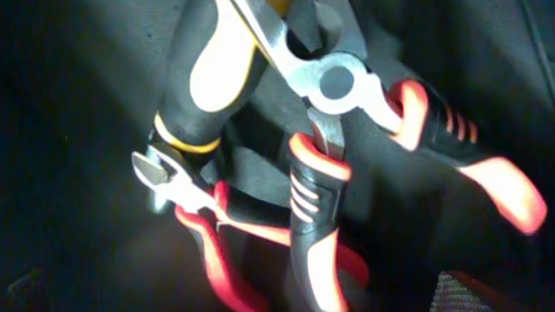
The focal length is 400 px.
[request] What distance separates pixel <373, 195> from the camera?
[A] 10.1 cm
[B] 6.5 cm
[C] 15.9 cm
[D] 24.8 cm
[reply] [C] 15.9 cm
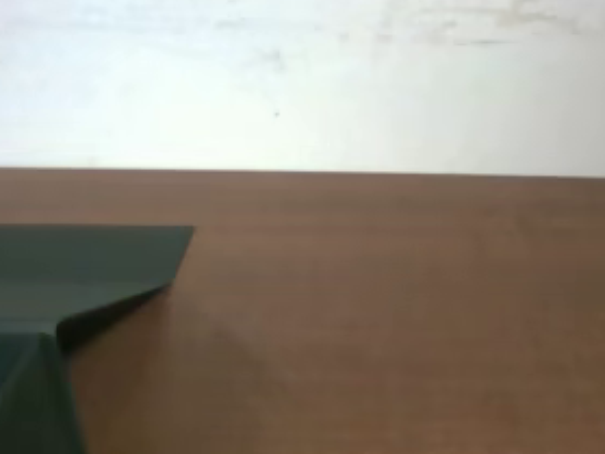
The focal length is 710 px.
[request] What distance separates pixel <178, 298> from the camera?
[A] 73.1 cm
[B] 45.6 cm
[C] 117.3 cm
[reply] [B] 45.6 cm
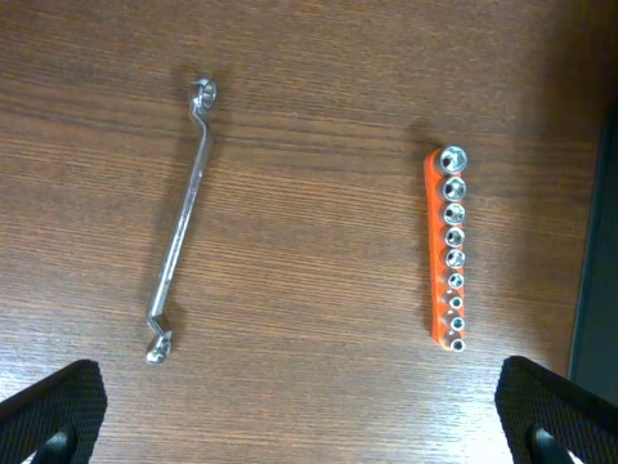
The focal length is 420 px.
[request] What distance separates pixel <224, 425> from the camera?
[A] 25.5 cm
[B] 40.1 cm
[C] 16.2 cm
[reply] [A] 25.5 cm
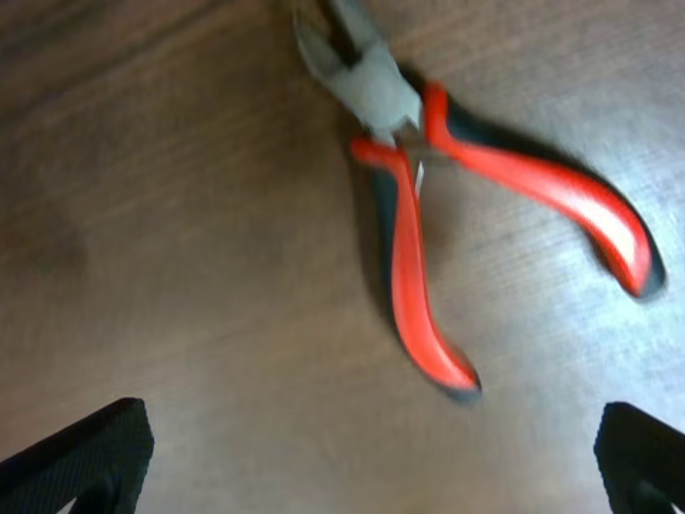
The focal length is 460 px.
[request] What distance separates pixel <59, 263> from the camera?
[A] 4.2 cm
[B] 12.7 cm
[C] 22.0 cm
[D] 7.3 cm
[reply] [B] 12.7 cm
